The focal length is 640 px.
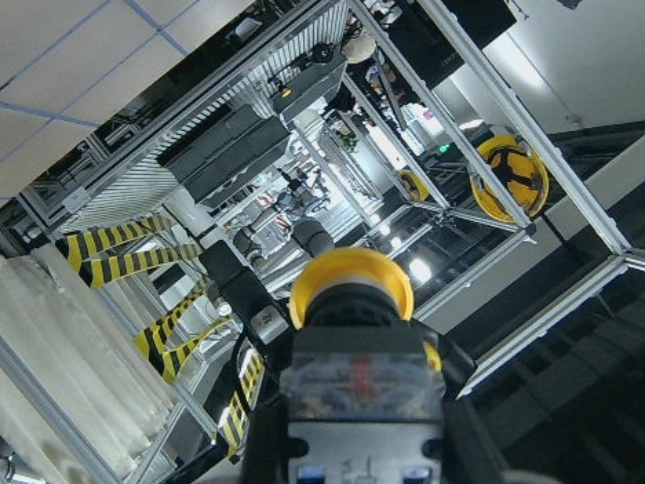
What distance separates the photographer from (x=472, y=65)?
51.39 inches

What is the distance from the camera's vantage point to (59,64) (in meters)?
0.931

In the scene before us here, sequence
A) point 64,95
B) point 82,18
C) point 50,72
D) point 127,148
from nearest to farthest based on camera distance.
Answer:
1. point 82,18
2. point 50,72
3. point 64,95
4. point 127,148

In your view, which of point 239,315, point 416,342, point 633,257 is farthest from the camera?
point 633,257

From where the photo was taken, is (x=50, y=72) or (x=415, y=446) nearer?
(x=415, y=446)

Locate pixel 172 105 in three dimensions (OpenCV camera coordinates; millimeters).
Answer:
(-462, -421, 1947)

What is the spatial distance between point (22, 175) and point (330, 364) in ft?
4.257

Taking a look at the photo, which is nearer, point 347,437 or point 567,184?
point 347,437

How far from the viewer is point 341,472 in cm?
13.7

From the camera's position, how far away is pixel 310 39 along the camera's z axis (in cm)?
218.0

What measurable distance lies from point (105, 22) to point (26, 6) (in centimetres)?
19.7

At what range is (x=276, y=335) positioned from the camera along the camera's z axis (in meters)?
0.375

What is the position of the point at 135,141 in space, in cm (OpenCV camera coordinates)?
(-57.3, -30.9, 193.6)

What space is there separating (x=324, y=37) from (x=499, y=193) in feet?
2.951

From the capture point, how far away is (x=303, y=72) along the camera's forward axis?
2.495 m

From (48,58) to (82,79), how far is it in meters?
0.154

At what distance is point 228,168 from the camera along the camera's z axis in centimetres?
214.0

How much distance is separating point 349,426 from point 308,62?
244.1 centimetres

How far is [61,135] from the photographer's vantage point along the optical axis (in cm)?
122.3

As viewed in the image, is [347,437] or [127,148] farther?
[127,148]

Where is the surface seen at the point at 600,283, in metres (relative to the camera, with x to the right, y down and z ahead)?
(0.572, 0.085, 1.336)

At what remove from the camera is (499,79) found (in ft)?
4.243

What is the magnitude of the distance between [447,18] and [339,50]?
1.341 meters
